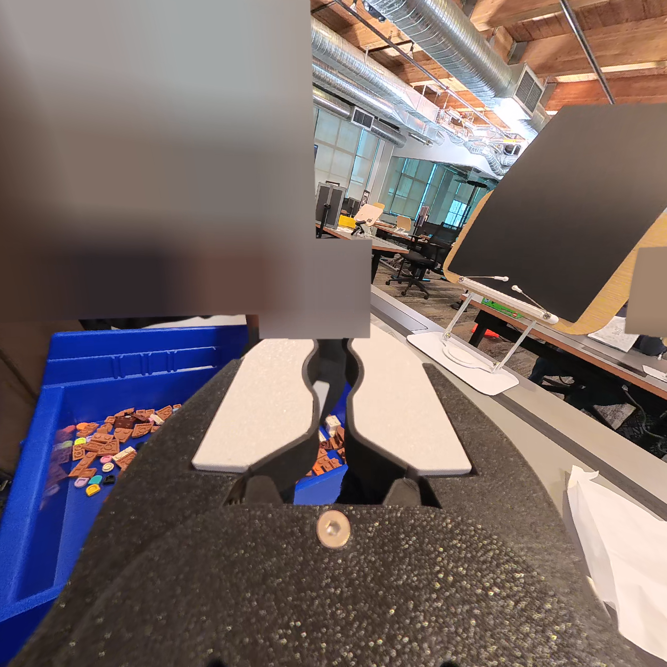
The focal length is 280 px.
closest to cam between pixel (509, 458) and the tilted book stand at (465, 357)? Pixel (509, 458)
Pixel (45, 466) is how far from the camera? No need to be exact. Around 201mm
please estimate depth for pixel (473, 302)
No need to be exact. Around 1782mm
